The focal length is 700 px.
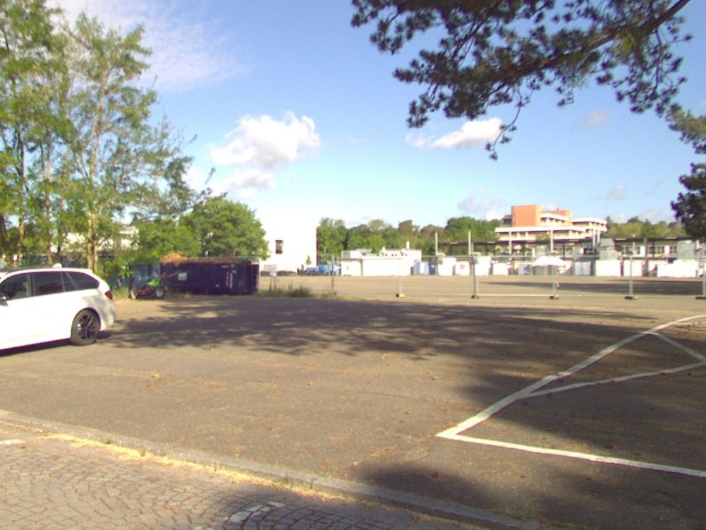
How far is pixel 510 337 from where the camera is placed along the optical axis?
13449mm

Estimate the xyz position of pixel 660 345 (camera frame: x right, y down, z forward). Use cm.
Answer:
(486, 126, 1241)

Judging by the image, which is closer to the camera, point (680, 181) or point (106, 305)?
point (106, 305)

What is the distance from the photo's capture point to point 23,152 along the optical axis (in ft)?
70.4

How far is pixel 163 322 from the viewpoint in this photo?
17.1 m

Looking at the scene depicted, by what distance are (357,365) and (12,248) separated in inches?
747

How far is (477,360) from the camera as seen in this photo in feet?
35.7

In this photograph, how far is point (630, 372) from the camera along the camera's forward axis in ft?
32.3

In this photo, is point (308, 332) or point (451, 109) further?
point (308, 332)

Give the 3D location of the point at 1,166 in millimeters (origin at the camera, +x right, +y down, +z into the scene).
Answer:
(-9740, -2666, 18195)

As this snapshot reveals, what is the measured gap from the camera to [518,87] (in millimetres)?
12344

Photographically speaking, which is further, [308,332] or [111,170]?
[111,170]

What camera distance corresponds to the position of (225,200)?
2502cm

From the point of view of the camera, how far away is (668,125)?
46.4 m

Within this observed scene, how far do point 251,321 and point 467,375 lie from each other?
844cm

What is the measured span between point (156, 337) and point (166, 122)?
1378cm

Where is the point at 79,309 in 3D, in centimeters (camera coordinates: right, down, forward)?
(-491, 78, 1205)

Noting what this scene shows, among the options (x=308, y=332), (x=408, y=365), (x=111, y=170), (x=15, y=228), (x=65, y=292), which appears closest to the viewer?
(x=408, y=365)

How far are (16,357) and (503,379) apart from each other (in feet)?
25.4

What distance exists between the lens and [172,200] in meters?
22.8

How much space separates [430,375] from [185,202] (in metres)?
15.0

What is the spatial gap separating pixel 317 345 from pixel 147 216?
17.3 metres

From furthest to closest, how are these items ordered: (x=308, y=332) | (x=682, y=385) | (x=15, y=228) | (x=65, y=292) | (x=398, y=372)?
(x=15, y=228), (x=308, y=332), (x=65, y=292), (x=398, y=372), (x=682, y=385)
